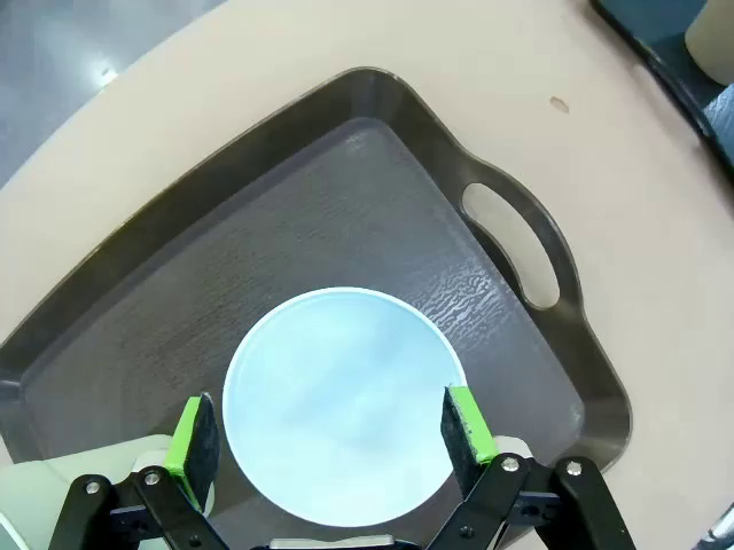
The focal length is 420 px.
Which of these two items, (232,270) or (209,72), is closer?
(232,270)

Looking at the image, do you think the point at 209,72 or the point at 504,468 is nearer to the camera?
the point at 504,468

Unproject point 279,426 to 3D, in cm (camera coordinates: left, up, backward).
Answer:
(3.9, -7.0, -19.5)

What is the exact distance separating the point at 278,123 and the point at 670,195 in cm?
28.1

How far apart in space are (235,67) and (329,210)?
0.463ft

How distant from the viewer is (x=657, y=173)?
245 millimetres

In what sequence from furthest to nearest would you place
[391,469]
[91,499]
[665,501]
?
1. [665,501]
2. [391,469]
3. [91,499]

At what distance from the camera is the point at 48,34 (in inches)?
40.03

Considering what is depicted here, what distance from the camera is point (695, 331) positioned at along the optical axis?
0.754 ft

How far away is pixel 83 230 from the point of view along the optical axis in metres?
0.265

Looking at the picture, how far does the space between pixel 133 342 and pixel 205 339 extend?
55mm

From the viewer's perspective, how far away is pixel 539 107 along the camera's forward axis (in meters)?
0.256

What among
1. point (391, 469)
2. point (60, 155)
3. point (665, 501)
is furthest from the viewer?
point (60, 155)

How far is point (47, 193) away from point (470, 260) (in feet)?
1.090

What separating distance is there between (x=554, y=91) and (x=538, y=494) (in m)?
0.274

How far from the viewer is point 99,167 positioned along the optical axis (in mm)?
271

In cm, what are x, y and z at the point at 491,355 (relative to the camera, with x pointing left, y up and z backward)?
(-7.8, -4.2, -23.4)

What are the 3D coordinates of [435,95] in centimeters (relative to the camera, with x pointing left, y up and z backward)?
(-5.2, 12.9, -26.1)

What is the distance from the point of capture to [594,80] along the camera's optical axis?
257mm

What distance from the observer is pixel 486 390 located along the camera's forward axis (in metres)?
0.231

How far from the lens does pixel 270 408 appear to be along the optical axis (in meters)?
0.196

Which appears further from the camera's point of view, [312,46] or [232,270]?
[312,46]

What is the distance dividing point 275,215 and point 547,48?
24.2 centimetres
